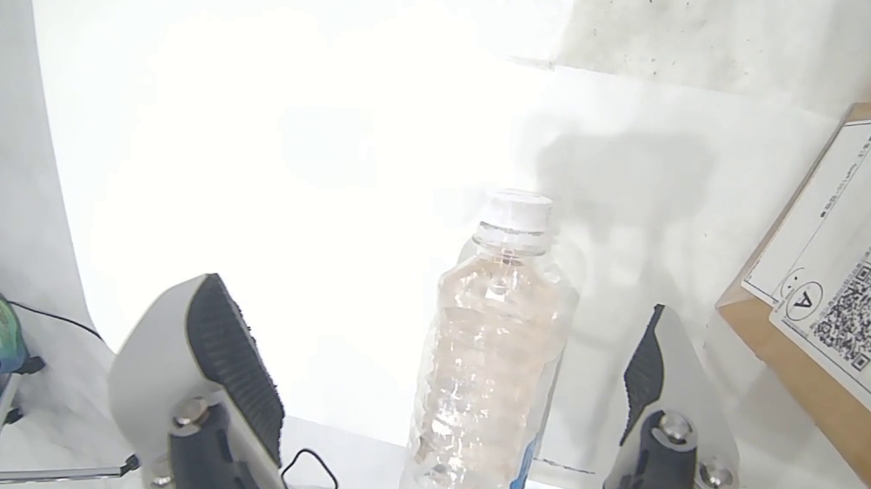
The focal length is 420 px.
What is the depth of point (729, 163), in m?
0.175
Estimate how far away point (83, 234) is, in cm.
28.0
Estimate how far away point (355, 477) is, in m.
1.157
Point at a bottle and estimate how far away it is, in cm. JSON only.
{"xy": [505, 305], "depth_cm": 18.1}
